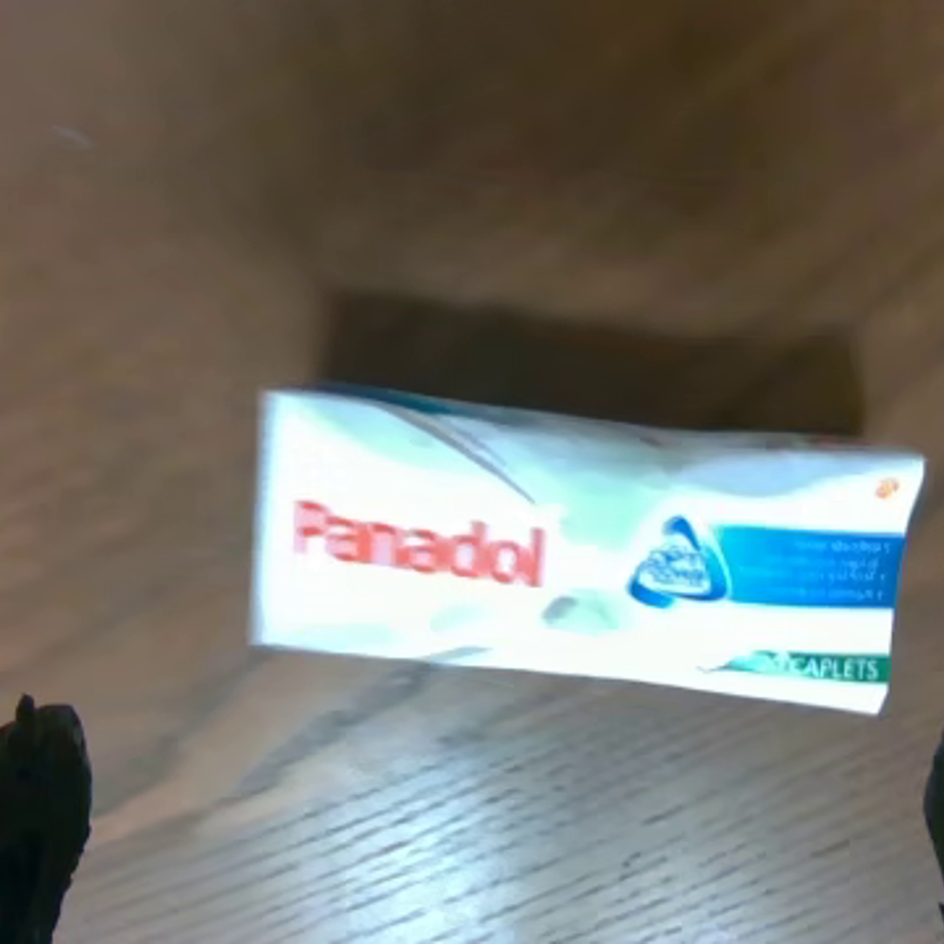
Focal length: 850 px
Q: Distance, please: fingertips to the white Panadol box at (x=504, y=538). (in centimetres) No need to be exact.
A: ~6 cm
